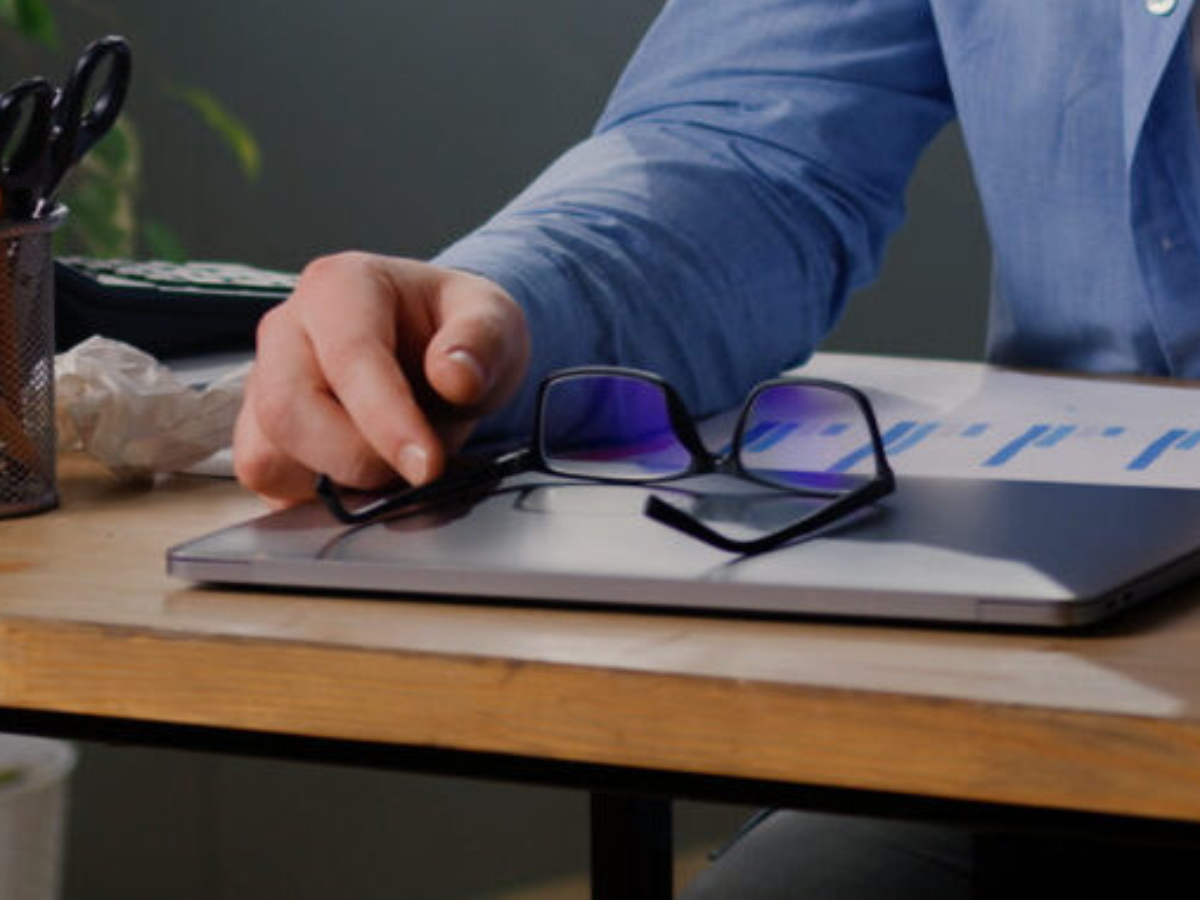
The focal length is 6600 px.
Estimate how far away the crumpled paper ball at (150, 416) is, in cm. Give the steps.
Endpoints: (55, 408), (240, 408)
True size ≈ 6.8 cm
Size in the image = 240 − 55 = 185 px
Distance from the camera = focal length × true size / size in the image = 6600 × 6.8 / 185 = 242.6 cm
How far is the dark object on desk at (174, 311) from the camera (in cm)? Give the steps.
Endpoints: (54, 284), (288, 295)
True size ≈ 9.3 cm
Size in the image = √((288 − 54)² + (295 − 284)²) = 234 px
Distance from the camera = focal length × true size / size in the image = 6600 × 9.3 / 234 = 262.3 cm
